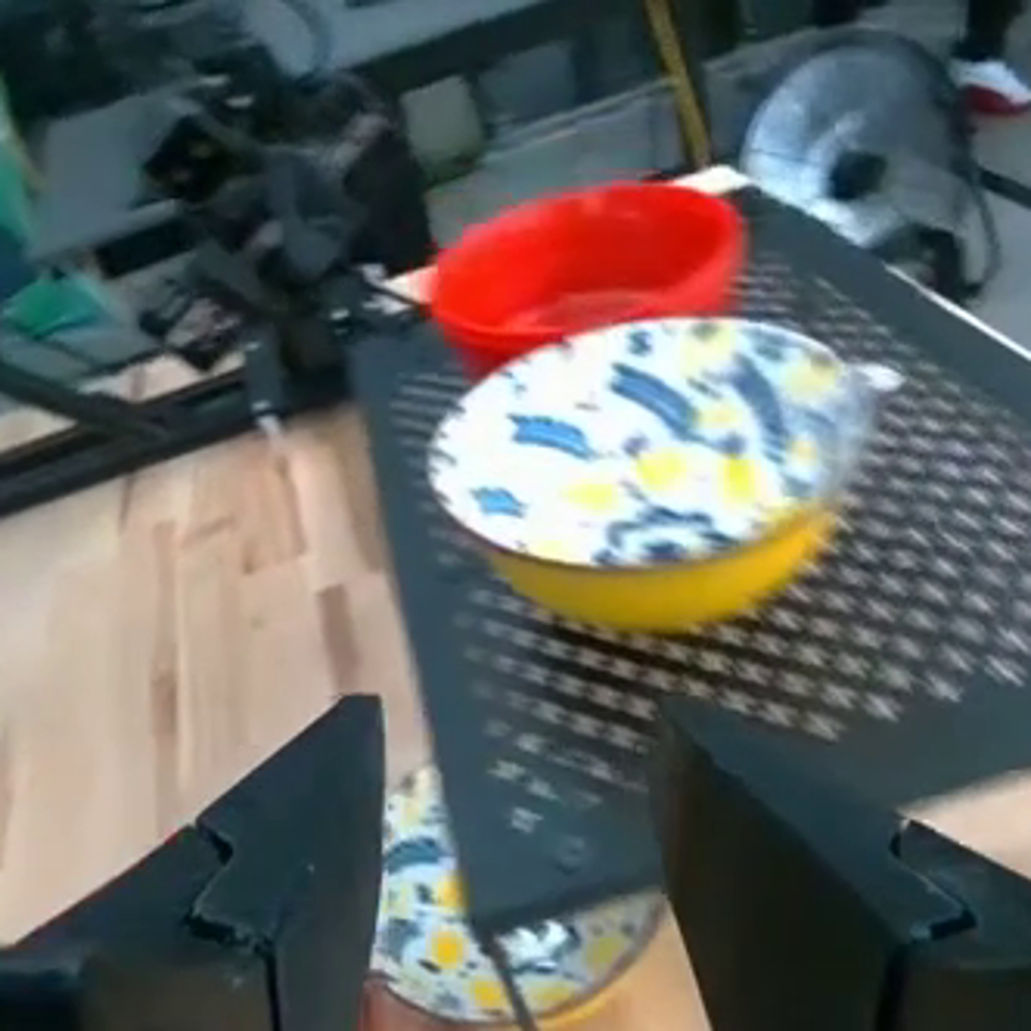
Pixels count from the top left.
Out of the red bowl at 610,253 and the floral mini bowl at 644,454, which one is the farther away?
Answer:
The red bowl
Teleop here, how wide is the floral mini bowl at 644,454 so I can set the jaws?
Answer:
0.116 m
